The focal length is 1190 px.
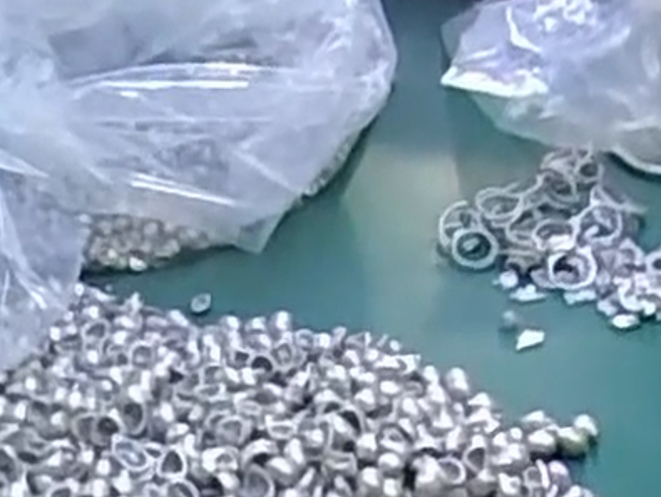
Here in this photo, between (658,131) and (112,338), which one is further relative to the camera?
(658,131)

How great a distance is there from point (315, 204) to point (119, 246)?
0.317ft

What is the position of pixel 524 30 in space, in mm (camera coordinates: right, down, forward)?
(93, -104, 578)

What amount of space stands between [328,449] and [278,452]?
17 millimetres

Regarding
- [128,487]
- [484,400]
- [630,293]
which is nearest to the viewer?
[128,487]

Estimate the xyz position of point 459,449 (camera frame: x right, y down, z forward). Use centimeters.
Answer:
(4.4, 6.9, 41.0)

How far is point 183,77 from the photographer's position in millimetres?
508

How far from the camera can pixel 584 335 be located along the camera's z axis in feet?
1.604

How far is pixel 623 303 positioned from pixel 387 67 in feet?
0.515

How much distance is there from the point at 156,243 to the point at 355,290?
9.6 centimetres

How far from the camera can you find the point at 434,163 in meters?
0.606

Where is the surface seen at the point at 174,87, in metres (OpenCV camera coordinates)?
(-0.065, -0.067, 0.500)

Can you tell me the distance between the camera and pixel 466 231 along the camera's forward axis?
0.538m

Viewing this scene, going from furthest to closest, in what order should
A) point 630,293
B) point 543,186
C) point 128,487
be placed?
point 543,186 > point 630,293 > point 128,487

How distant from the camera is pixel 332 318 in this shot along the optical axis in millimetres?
490

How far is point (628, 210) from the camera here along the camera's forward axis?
54.2cm

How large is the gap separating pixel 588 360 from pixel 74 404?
7.97 inches

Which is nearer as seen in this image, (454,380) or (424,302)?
(454,380)

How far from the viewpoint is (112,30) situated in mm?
610

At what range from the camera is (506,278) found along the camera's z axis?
51.8cm

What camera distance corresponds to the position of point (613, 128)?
58.3 cm

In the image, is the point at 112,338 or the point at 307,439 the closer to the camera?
the point at 307,439

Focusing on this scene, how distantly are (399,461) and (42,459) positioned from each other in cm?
11.7
